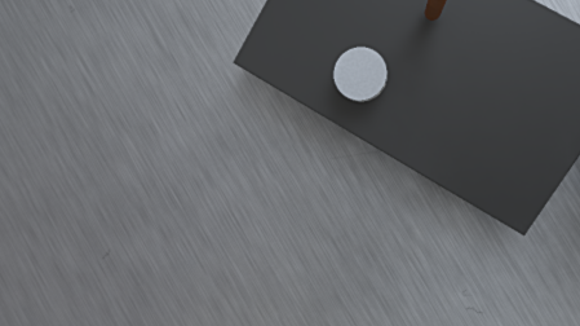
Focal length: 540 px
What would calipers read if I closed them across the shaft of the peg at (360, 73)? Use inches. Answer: 0.6
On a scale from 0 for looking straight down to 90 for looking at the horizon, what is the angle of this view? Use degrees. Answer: 11
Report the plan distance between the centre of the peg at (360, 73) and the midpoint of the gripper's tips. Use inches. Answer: 2.8
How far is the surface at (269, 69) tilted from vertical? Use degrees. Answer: 90
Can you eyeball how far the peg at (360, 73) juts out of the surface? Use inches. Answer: 0.4
